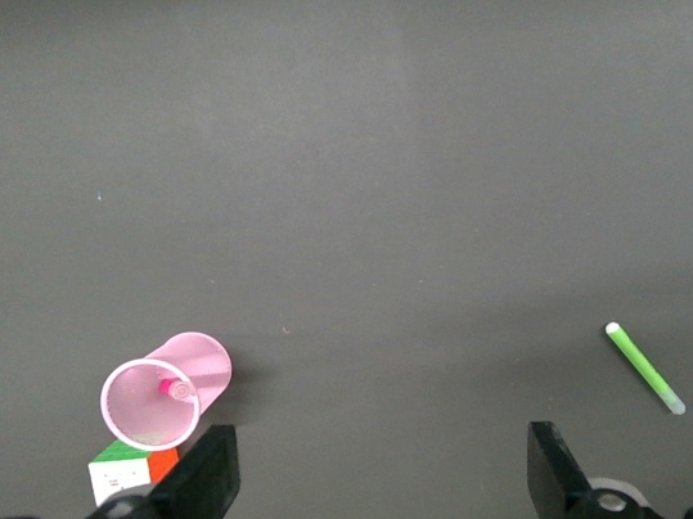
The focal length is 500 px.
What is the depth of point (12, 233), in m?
0.524
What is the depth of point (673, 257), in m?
0.531
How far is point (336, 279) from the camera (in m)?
0.535
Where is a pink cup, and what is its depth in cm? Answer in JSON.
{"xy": [156, 396], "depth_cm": 51.4}
